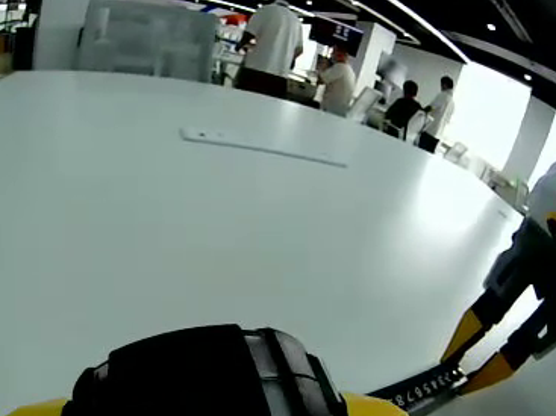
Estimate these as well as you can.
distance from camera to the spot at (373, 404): 8.7 cm
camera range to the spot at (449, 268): 37.1 cm
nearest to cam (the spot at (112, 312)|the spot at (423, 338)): the spot at (112, 312)
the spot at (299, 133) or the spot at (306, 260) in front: the spot at (306, 260)
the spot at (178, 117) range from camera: 52.6 cm
